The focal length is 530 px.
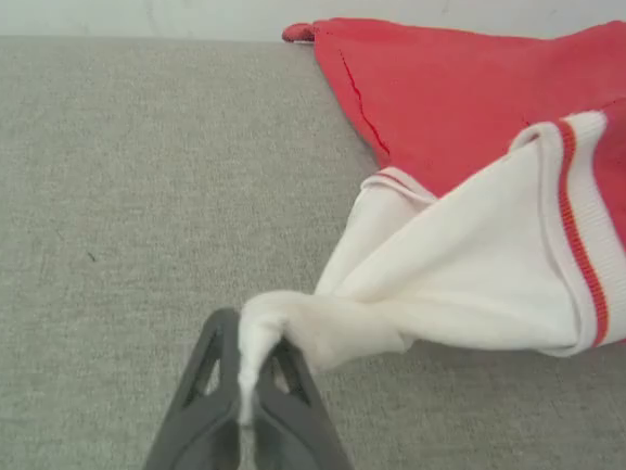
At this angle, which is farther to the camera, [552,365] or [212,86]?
[212,86]

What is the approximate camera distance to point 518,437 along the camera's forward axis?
0.560 ft

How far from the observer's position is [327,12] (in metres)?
0.496

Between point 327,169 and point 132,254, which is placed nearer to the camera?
point 132,254

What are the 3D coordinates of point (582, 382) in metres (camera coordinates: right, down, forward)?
(0.090, 0.050, 0.187)

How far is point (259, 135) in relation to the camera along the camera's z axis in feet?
0.905

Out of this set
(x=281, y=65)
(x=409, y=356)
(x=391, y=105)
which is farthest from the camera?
(x=281, y=65)

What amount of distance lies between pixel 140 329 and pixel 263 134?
0.133 meters

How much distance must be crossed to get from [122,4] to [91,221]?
1.045 feet

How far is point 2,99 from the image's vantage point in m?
0.282

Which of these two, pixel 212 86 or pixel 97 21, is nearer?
pixel 212 86

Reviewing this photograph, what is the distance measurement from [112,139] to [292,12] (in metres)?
0.288

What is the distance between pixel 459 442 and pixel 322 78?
0.238m

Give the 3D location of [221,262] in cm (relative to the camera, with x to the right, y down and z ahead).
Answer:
(-3.6, 1.1, 20.5)

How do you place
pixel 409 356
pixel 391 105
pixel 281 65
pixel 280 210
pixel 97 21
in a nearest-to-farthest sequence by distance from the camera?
pixel 409 356, pixel 280 210, pixel 391 105, pixel 281 65, pixel 97 21

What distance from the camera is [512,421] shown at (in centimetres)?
17.4

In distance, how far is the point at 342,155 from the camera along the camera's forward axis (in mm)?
268

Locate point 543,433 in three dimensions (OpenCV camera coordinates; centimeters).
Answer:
(7.2, 6.3, 17.3)

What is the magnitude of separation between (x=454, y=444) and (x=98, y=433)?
10.8cm

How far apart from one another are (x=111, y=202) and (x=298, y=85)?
5.92 inches

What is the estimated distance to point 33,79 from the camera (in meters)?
0.303

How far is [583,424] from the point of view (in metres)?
0.177

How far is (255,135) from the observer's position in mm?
275
